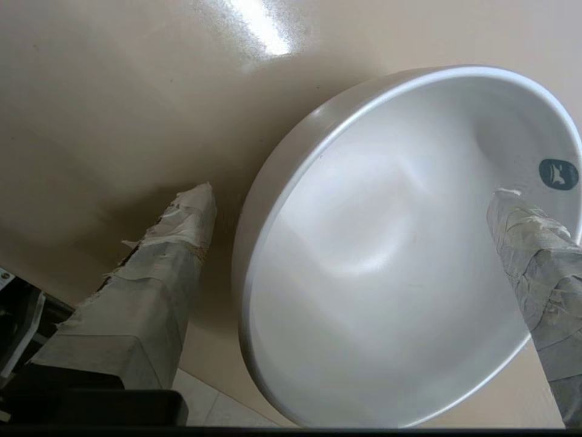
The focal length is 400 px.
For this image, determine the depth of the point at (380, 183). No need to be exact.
around 15 cm
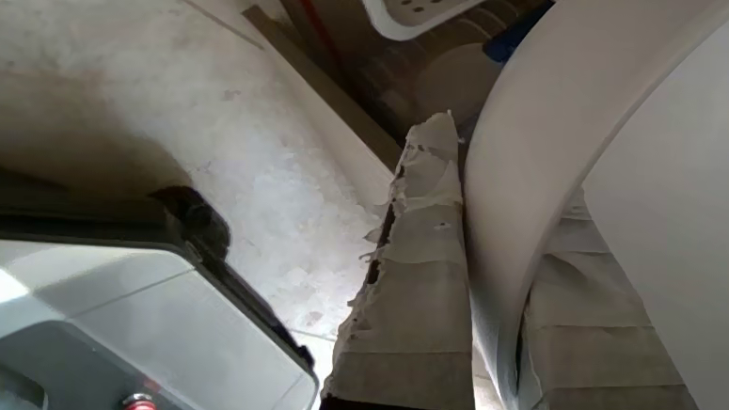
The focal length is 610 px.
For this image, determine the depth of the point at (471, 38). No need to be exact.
around 53 cm
